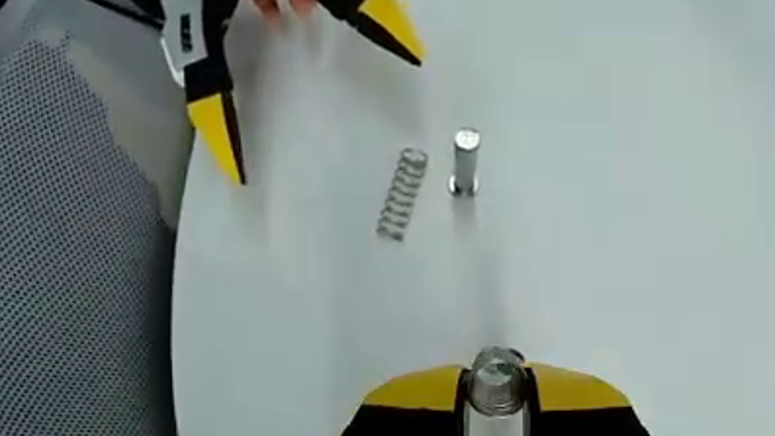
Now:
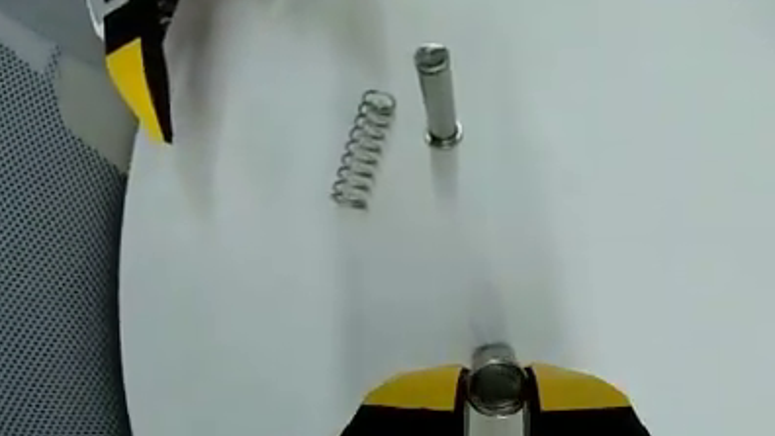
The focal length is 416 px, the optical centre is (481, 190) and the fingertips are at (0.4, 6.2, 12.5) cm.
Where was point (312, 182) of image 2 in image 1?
[358, 218]
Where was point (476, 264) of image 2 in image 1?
[490, 289]
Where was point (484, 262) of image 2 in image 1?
[497, 287]
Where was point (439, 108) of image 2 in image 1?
[464, 167]
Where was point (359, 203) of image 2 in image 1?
[397, 236]
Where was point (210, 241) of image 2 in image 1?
[263, 264]
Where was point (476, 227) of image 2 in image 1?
[488, 260]
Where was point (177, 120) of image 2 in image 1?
[247, 163]
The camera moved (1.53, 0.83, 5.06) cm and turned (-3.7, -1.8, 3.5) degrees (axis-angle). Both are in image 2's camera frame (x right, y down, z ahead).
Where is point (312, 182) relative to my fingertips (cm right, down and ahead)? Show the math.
Match in image 1: (358, 218)
Lens distortion: too large to triangulate
Estimated depth ≈ 17.5 cm
Right of the camera ≈ -7.6 cm
Down from the camera ≈ -0.3 cm
Offset = (right, down, depth) − fingertips = (-7.6, -0.3, 17.5) − (0.4, 6.2, 12.5) = (-8.0, -6.5, 5.0) cm
Between the fingers? no
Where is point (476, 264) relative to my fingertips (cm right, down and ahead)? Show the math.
Match in image 1: (490, 289)
Lens distortion: small
Corrected for the turn = (490, 289) rotated by (3.7, 1.8, -3.5) degrees = (508, 260)
Parallax in x = 508 − 476 = 32 px
Pixels from centre = 508 − 481 = 27 px
Depth = (focal length × move right − pixels from centre × move ahead) / parallax = (416 × 1.53 − 27 × 5.06) / 32 = (636.48 − 136.62) / 32 = 499.86 / 32 = 15.6 cm
Right of the camera = (x − centre x) × depth / focal length = (476 − 481) × 15.6 / 416 = -0.2 cm
Down from the camera = (y − centre y) × depth / focal length = (264 − 190) × 15.6 / 416 = 2.8 cm
Offset = (right, down, depth) − fingertips = (-0.2, 2.8, 15.6) − (0.4, 6.2, 12.5) = (-0.6, -3.4, 3.1) cm
Between the fingers? no
